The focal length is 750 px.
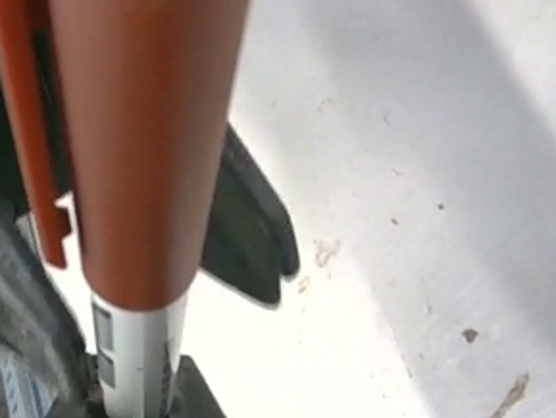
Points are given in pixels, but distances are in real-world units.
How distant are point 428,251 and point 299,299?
52mm

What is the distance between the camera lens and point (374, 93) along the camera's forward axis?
205mm

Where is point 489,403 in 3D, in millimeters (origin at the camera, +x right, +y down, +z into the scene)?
(46, 43, 171)

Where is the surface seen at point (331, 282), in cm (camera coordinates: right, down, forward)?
(1.4, 2.1, 21.5)

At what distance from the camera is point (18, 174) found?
167 mm

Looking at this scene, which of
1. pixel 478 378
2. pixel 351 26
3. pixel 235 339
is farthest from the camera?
pixel 235 339

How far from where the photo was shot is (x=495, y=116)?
175 mm

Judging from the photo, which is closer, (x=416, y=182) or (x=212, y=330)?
(x=416, y=182)

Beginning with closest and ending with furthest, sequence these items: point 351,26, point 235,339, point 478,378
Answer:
point 478,378, point 351,26, point 235,339

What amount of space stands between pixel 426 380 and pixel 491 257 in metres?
0.035

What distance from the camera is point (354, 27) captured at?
8.32 inches

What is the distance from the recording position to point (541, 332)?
0.163 metres

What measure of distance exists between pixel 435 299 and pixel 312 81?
75 mm

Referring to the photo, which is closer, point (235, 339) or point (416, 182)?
point (416, 182)

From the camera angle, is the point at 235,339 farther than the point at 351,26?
Yes

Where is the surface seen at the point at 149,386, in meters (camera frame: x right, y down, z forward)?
(-0.017, 0.024, 0.098)

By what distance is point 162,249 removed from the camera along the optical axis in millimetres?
68

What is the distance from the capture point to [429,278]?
0.612ft

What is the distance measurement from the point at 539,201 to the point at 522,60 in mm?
30

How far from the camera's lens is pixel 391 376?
195 mm

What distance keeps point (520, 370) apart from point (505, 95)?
0.059m

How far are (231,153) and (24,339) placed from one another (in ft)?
0.147

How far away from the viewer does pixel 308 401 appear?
8.69 inches
